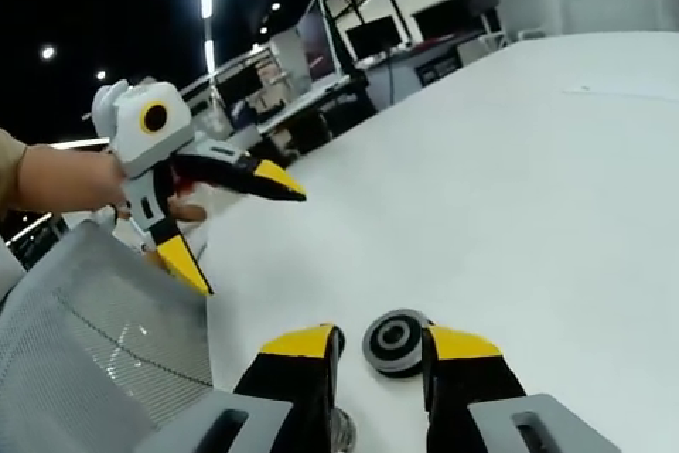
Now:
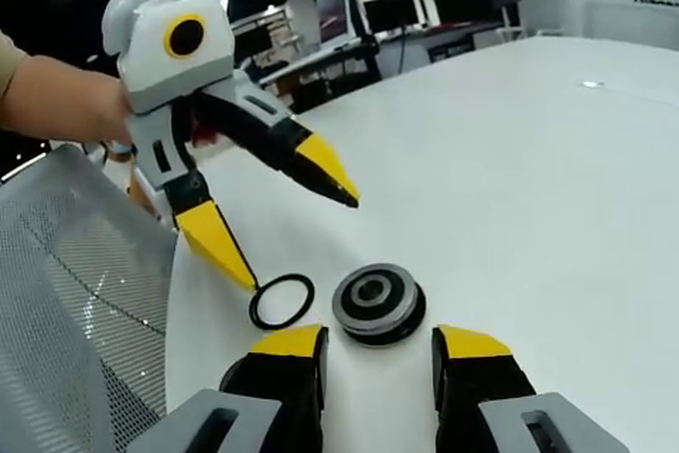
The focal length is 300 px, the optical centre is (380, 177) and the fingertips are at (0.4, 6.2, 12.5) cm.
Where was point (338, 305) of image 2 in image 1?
[367, 348]
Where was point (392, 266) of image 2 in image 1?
[409, 311]
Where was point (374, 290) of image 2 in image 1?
[396, 334]
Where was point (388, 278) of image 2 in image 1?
[407, 322]
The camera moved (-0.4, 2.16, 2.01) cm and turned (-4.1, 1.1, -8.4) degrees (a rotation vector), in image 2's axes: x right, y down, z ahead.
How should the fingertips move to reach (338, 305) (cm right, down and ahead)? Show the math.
Match in image 1: (367, 348)
Lens distortion: too large to triangulate
Depth ≈ 13.4 cm
Right of the camera ≈ -2.0 cm
Down from the camera ≈ 6.1 cm
From the fingertips = (right, down, depth) - fingertips = (-2.0, 6.1, 13.4) - (0.4, 6.2, 12.5) = (-2.4, -0.1, 0.9) cm
If I closed now, would that point be between the fingertips? maybe
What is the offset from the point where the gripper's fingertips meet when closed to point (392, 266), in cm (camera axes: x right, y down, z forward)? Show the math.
Match in image 1: (409, 311)
Lens distortion: too large to triangulate
Depth ≈ 14.8 cm
Right of the camera = (x - centre x) × depth / focal length = (392 - 380) × 14.8 / 300 = 0.6 cm
Down from the camera = (y - centre y) × depth / focal length = (266 - 177) × 14.8 / 300 = 4.4 cm
From the fingertips = (right, down, depth) - fingertips = (0.6, 4.4, 14.8) - (0.4, 6.2, 12.5) = (0.2, -1.8, 2.3) cm
If I closed now, would that point be between the fingertips? no
